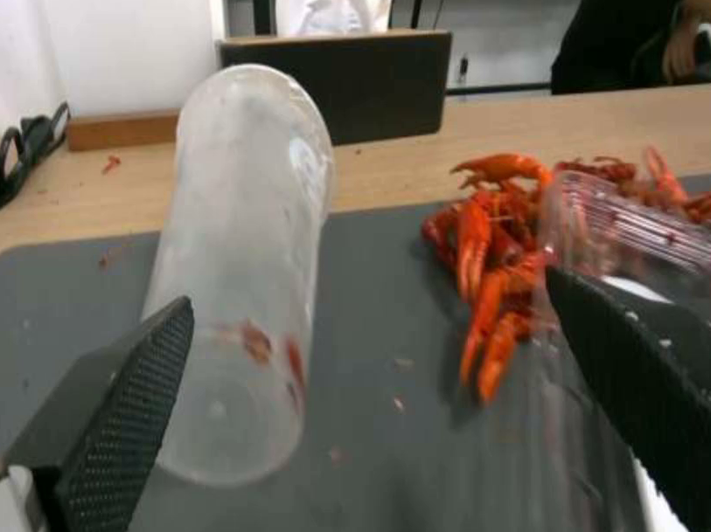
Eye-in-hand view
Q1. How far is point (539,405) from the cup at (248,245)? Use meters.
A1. They're about 0.126 m apart.

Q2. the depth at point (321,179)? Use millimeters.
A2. Somewhere near 196 mm.

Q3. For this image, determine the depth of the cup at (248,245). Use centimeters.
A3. It's roughly 14.5 cm from the lens.

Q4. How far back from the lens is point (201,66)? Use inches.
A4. Around 16.8 in.

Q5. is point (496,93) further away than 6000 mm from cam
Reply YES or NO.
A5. NO

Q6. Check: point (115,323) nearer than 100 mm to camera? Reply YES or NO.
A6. NO

